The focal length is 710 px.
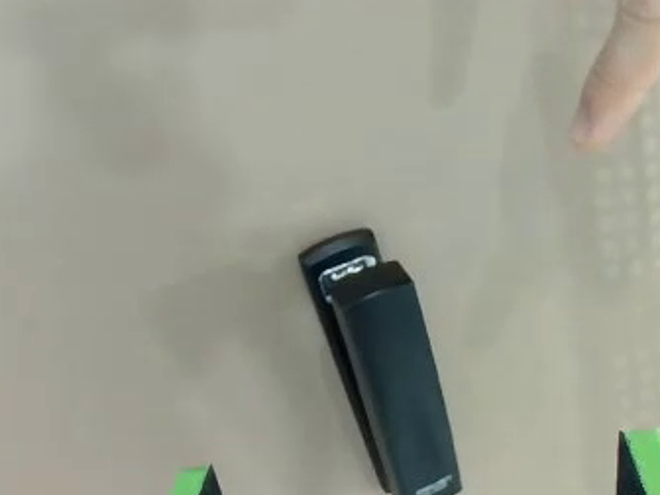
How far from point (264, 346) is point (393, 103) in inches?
4.52

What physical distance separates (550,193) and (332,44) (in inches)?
4.72

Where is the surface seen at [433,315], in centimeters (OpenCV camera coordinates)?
(4.5, 3.0, 31.1)

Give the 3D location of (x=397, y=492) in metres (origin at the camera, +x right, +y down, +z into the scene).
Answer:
(0.027, 0.100, 0.280)

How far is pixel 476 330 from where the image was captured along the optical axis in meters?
0.32

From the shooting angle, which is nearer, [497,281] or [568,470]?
[497,281]

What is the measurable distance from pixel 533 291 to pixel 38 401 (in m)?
0.23

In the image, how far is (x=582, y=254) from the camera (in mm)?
324

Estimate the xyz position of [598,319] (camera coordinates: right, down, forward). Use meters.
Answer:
(0.131, 0.035, 0.332)

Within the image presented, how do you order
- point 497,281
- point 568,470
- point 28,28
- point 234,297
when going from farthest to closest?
point 568,470
point 497,281
point 234,297
point 28,28

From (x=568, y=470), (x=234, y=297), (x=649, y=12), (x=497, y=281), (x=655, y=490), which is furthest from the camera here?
(x=568, y=470)

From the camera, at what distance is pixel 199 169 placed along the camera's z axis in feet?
0.91

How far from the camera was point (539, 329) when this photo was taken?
1.066ft

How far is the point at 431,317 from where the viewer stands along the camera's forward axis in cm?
31.1

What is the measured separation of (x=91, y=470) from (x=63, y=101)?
0.15 metres

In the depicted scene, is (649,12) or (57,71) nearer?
(649,12)

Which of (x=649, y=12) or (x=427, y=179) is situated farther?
(x=427, y=179)

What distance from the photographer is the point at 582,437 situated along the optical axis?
13.46 inches

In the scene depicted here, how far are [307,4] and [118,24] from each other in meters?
0.07

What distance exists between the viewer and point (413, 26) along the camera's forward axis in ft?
0.94

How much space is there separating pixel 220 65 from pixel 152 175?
2.00 inches

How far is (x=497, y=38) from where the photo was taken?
0.974 feet

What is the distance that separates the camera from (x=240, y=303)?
0.29m
